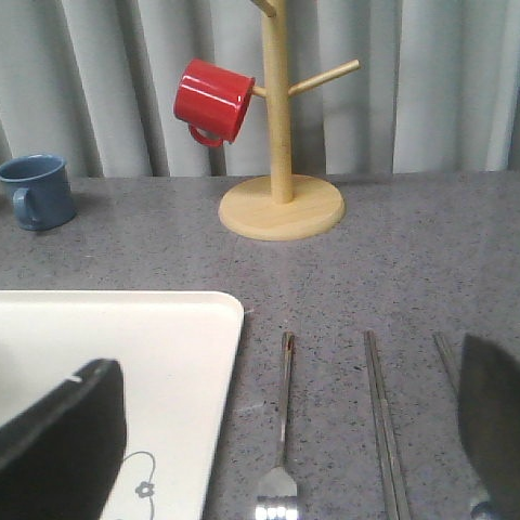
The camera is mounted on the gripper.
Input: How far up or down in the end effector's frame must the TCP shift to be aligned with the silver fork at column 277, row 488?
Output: Down 18.4 cm.
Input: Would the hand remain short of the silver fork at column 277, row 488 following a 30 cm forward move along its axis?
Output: Nope.
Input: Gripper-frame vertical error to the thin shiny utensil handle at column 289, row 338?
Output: Down 15.5 cm.
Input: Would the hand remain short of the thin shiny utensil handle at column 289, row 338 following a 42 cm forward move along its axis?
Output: Nope.
